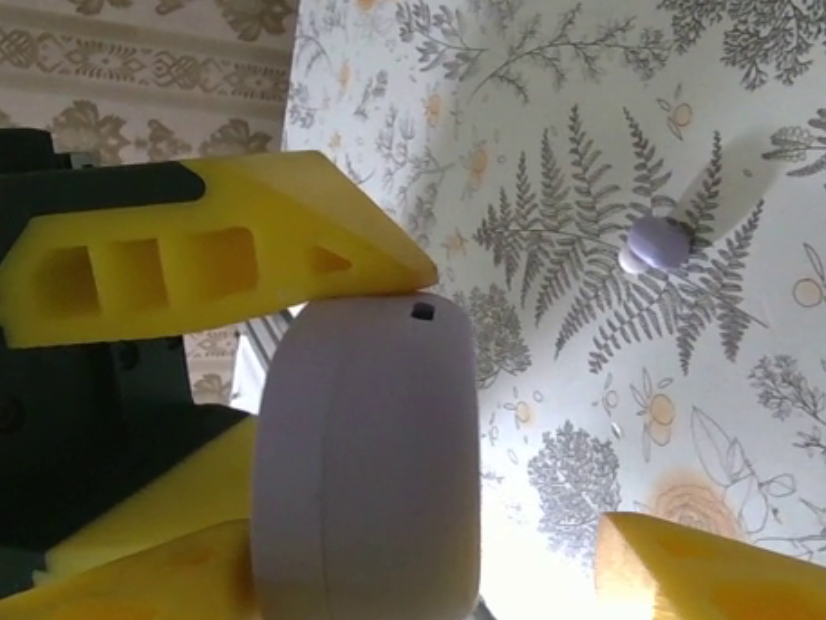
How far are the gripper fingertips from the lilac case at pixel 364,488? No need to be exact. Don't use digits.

two centimetres

